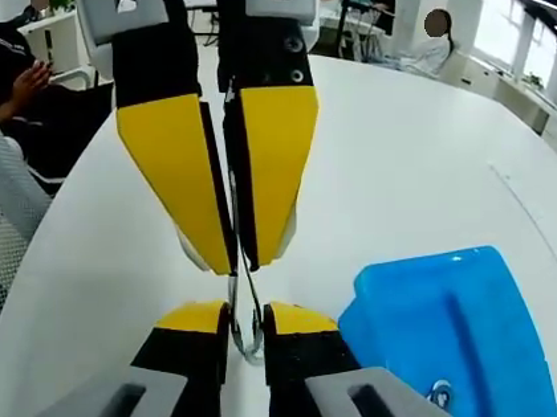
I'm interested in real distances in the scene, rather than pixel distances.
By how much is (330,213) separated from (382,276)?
0.344 ft

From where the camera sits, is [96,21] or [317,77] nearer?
[96,21]

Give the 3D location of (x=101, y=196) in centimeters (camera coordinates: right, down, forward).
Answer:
(-15.1, -0.7, 20.6)

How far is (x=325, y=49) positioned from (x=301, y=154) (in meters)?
2.35

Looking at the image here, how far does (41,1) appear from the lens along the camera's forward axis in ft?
5.60

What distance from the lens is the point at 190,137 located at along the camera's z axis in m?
0.06

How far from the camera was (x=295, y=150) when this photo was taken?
2.78 inches

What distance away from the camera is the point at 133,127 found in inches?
2.27

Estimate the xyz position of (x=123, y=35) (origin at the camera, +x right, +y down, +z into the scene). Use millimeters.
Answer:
(-40, -45, 55)

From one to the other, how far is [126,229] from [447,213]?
0.990ft

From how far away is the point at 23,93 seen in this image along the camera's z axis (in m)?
0.49

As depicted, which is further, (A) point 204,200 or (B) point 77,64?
(B) point 77,64

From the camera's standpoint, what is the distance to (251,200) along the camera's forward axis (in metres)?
0.07

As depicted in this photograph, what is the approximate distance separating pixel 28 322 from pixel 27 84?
79.5 cm

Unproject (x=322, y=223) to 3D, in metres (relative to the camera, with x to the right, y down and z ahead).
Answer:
(0.036, 0.012, 0.228)

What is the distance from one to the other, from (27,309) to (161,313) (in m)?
0.10

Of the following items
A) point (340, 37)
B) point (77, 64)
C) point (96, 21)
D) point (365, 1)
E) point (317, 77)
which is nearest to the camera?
point (96, 21)

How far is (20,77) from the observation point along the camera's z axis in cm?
47.9

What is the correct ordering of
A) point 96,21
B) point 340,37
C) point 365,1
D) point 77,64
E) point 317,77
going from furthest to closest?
point 77,64
point 340,37
point 365,1
point 317,77
point 96,21

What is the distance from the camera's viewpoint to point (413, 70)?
1.76 meters

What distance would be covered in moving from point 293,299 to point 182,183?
132 mm

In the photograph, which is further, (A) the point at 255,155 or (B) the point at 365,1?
(B) the point at 365,1

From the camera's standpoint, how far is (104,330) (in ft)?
0.44
